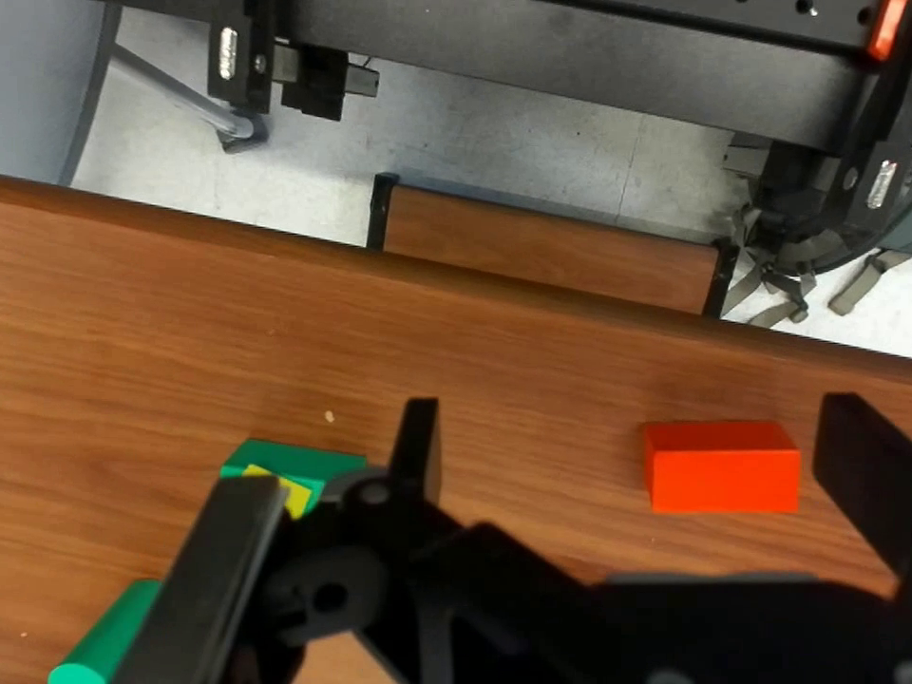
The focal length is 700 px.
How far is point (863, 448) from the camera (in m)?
0.14
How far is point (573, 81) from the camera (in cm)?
32.8
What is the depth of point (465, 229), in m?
1.08
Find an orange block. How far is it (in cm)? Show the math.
Pixel: (724, 466)
Edges: (645, 467), (799, 466)
Apparent size = √((799 − 645)² + (467 − 466)²) = 154 px
True size ≈ 6.6 cm
Depth = focal length × true size ÷ apparent size = 700 × 6.6 ÷ 154 = 30.0 cm
